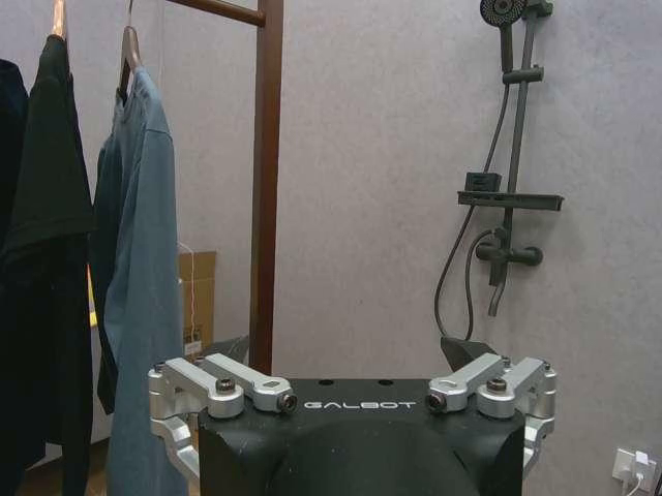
(1) Say the depth of the blue cloth near <141, 258>. In m, please. Roughly is fine.
Solution: 0.5 m
(2) Say the depth of point <279, 269>. In m, please. Roughly is fine.
Solution: 1.9 m
(3) Say the depth of point <218, 111>. In m, please. Roughly is fine.
Solution: 2.1 m
(4) Say the depth of point <325, 127>. In m, please. Roughly is fine.
Solution: 1.7 m
